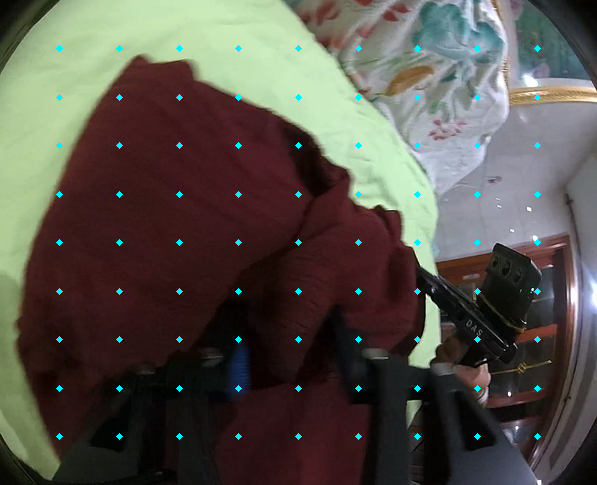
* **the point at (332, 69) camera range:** 0.26 meters
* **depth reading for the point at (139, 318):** 0.08 meters
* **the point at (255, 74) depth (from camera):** 0.16 meters
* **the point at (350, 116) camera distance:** 0.31 meters
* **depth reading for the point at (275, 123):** 0.16 meters
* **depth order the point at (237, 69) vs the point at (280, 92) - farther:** the point at (280, 92)
